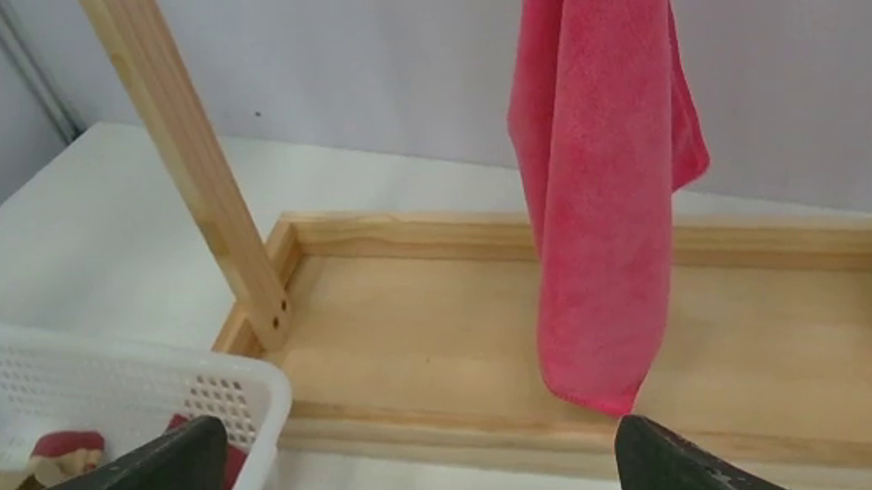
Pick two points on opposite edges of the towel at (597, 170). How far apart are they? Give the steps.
Real size ≈ 10.3 cm
Opposite edges: (522, 180), (708, 156)
Apparent size = sqrt((708 - 522)^2 + (180 - 156)^2) = 188 px
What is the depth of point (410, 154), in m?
0.769
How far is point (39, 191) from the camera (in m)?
0.834
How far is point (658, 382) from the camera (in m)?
0.515
